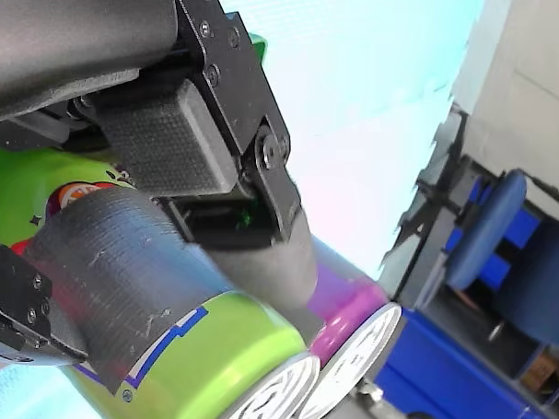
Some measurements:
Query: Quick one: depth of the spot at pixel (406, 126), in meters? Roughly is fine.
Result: Approximately 0.53 meters
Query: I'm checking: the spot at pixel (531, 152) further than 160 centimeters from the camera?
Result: Yes
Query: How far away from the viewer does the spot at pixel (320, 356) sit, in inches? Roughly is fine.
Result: Approximately 7 inches
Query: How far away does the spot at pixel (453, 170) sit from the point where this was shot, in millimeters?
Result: Approximately 2358 millimeters
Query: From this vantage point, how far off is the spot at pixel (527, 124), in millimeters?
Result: Approximately 2484 millimeters
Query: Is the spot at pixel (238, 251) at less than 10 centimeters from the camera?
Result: No
